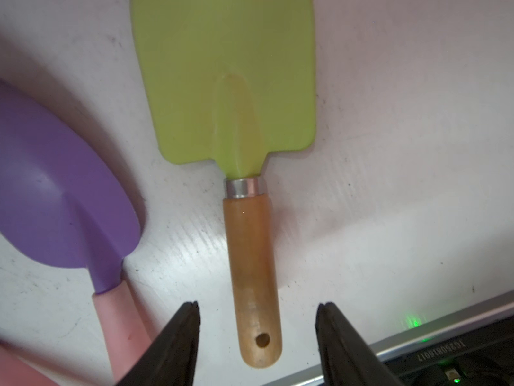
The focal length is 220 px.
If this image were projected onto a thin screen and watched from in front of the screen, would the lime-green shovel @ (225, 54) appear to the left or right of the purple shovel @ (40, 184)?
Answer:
right
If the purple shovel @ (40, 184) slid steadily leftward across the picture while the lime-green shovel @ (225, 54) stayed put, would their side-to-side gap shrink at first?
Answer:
no
